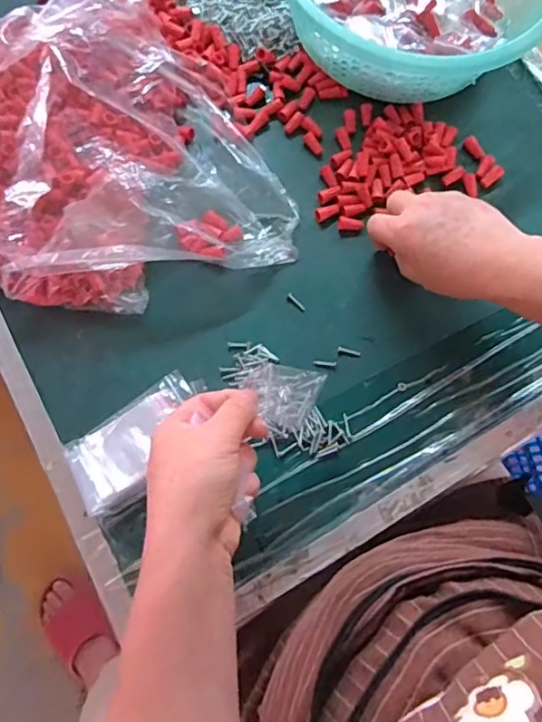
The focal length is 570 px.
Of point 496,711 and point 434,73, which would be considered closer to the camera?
point 496,711

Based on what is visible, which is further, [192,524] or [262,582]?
[262,582]

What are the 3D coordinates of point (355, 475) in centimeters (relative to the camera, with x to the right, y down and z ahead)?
(7.0, 9.3, 48.1)

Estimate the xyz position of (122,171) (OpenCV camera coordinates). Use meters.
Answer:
(-0.121, -0.155, 0.458)

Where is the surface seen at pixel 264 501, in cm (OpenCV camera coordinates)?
(-0.5, 11.1, 47.2)

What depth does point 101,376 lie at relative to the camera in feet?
1.652

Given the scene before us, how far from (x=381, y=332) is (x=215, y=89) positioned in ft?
0.939

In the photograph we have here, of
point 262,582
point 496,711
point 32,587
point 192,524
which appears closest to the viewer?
point 496,711

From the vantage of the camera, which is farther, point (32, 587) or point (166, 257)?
point (32, 587)

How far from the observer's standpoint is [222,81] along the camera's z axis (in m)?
0.541

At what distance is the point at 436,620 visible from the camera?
1.119 ft

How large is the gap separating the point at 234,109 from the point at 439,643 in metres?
0.475

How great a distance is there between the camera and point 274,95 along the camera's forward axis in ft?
1.804

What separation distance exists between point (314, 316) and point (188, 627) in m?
0.272

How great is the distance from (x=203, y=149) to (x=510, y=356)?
341 millimetres

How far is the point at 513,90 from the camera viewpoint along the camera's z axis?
0.548 meters

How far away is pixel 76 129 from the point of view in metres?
0.505

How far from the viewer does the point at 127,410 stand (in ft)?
1.595

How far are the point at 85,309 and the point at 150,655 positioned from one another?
0.293 metres

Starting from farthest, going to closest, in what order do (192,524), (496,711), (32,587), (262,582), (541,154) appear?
(32,587), (541,154), (262,582), (192,524), (496,711)

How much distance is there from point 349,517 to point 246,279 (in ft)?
0.725

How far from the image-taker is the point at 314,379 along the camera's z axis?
1.607 feet

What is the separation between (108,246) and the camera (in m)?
0.479
